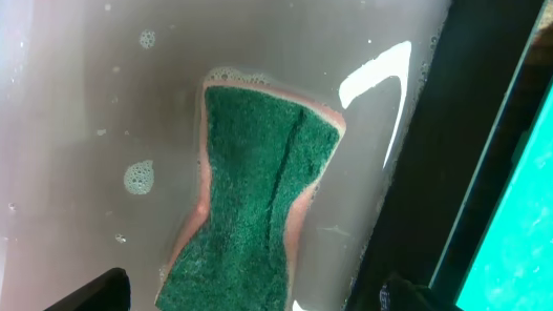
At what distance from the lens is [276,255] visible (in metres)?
0.140

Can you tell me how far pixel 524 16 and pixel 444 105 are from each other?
0.033m

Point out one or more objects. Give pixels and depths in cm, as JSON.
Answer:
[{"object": "green sponge", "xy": [256, 207], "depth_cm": 13.4}, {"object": "black-rimmed tray", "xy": [466, 133], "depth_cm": 10.9}]

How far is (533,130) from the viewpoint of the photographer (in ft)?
0.427

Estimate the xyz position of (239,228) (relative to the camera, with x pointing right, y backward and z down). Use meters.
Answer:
(-0.015, -0.135, 0.029)

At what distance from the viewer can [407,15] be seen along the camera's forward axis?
0.132 meters

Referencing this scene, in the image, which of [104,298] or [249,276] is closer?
[104,298]

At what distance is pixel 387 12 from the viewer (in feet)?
0.431

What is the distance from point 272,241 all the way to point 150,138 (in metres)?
0.065

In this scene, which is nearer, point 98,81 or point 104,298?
point 104,298

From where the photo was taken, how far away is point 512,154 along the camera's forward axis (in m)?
0.140

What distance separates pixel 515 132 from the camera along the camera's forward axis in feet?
0.463

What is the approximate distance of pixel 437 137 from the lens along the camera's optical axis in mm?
122

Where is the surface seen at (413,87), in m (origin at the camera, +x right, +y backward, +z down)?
(0.053, -0.137, -0.026)

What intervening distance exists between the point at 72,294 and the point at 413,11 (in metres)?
0.141

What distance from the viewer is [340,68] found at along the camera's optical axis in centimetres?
13.4
